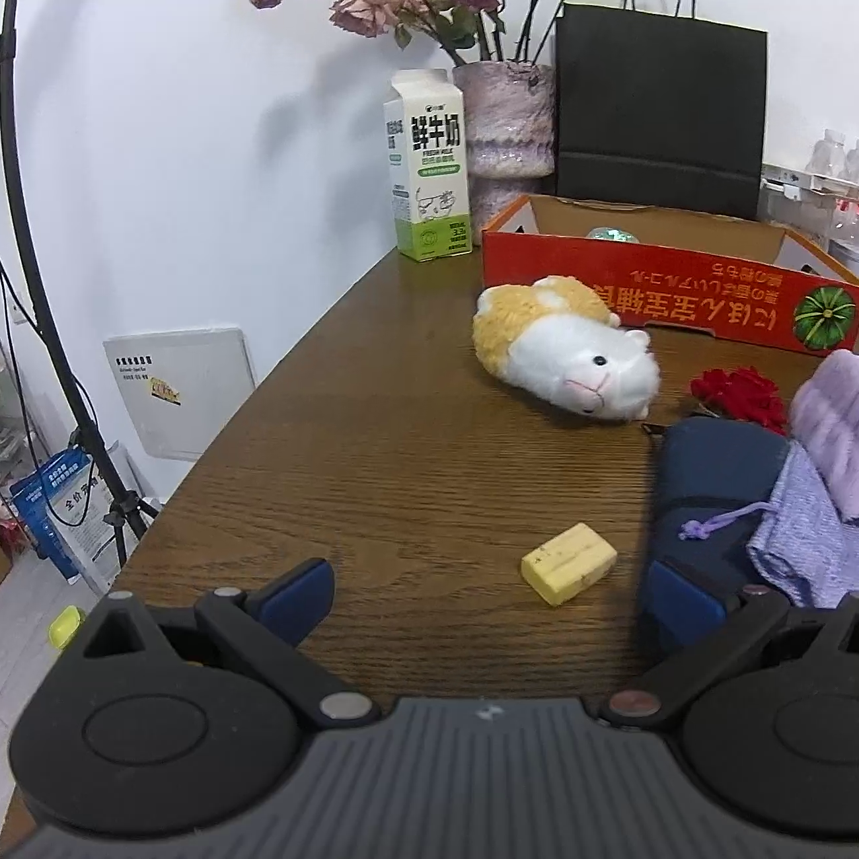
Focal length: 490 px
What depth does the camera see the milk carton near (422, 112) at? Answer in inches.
17.4 in

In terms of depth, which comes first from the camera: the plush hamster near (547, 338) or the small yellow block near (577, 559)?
The small yellow block

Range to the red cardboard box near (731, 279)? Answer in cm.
33.1 cm

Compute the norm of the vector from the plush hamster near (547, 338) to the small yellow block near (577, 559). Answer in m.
0.125 m

